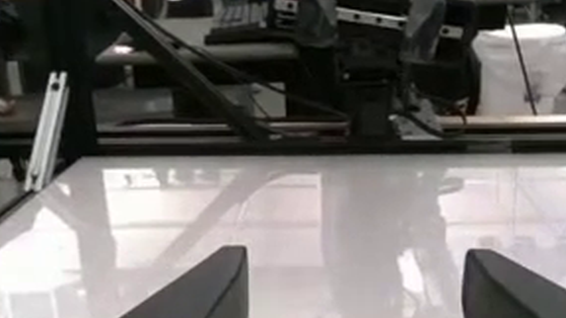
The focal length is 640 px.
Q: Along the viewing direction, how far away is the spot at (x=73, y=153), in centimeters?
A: 73.8cm.
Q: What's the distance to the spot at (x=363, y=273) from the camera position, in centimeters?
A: 46.7cm.
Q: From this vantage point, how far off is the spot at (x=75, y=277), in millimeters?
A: 470mm.
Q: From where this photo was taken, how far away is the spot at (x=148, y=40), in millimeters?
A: 737mm.
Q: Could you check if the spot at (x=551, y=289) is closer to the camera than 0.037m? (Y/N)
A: N.
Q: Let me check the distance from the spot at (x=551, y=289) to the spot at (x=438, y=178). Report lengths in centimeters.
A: 57.6cm.
